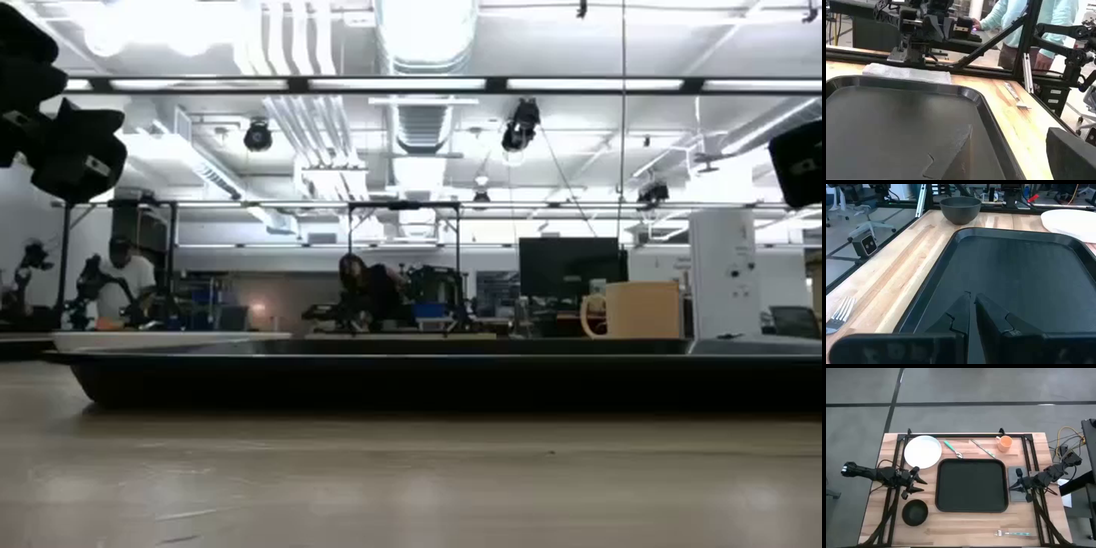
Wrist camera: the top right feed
Does the tray at pixel x=872, y=128 lie on the left-hand or right-hand side of the gripper?
[A] left
[B] right
[A]
how far do the fingers have to go forward to get to the tray at pixel x=872, y=128
[A] 21 centimetres
[B] 34 centimetres
[C] 8 centimetres
[D] 13 centimetres
[A]
